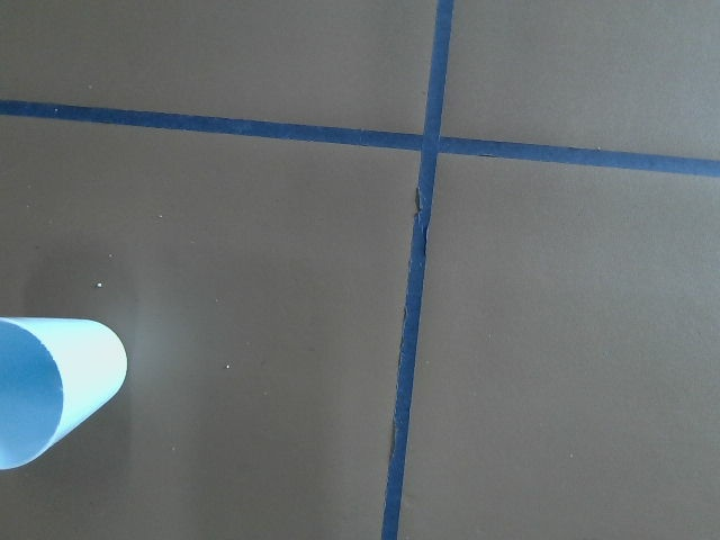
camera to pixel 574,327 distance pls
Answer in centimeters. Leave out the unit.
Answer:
32.6
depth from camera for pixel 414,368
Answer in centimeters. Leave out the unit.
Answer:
33.2
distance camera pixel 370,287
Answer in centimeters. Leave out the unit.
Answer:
33.1
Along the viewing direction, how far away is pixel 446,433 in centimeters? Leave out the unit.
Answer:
33.2
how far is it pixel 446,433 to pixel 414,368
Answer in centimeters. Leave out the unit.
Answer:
4.6
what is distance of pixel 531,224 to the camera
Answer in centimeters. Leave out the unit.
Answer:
32.5
